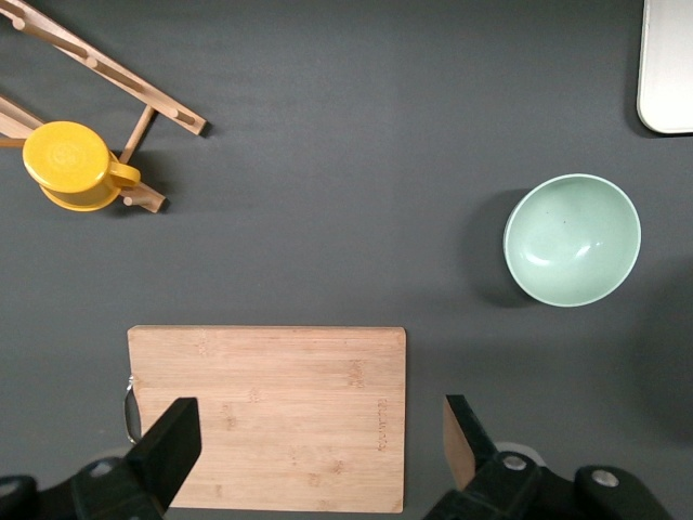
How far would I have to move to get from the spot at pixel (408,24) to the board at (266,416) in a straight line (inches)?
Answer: Straight line: 18.6 in.
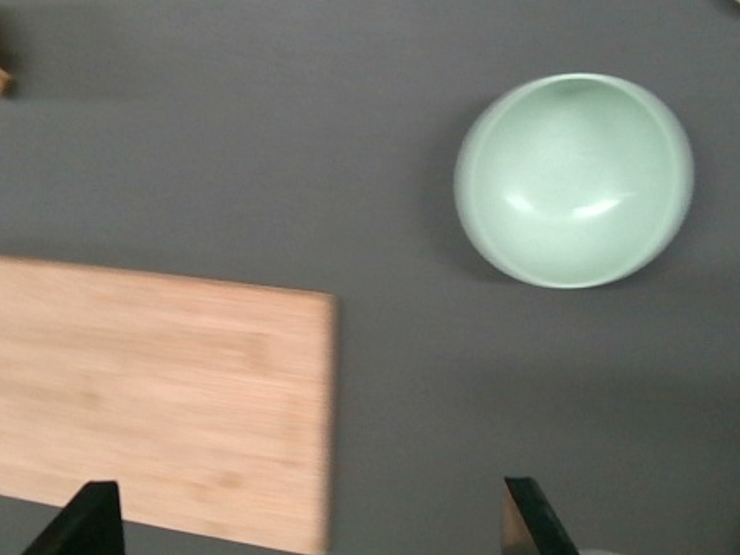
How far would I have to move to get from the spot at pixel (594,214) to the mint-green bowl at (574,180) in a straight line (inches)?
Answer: Straight line: 1.1 in.
